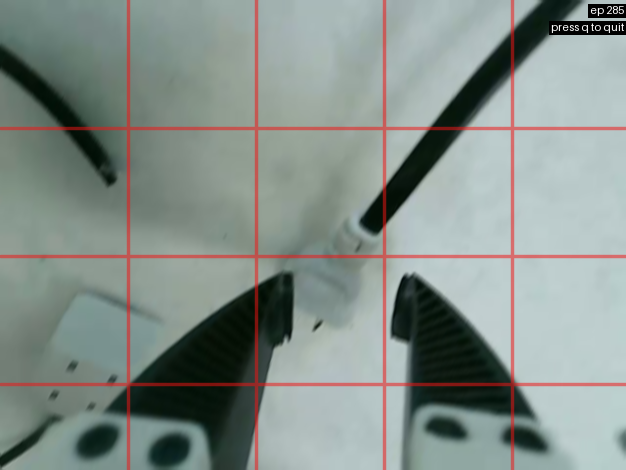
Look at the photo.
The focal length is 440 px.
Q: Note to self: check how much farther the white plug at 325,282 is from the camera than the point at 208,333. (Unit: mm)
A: 22 mm
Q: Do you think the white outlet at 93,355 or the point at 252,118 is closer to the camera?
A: the point at 252,118
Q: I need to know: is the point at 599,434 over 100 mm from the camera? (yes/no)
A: yes
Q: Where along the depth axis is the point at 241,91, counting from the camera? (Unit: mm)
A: 98 mm
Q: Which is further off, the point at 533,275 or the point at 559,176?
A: the point at 533,275
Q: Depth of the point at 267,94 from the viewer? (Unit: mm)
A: 98 mm
